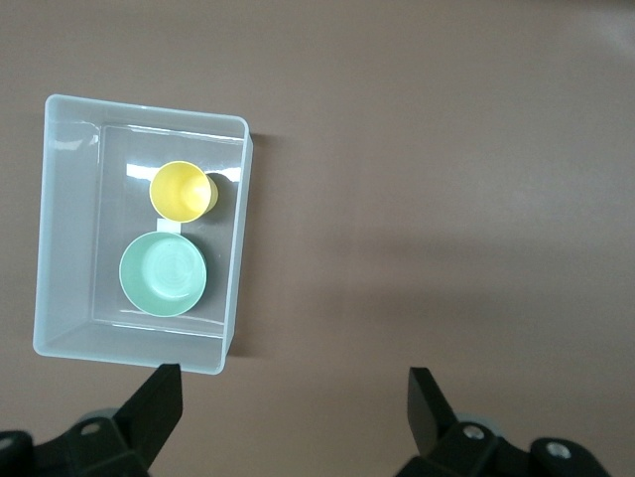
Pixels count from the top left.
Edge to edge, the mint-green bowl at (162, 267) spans 11.6 cm.
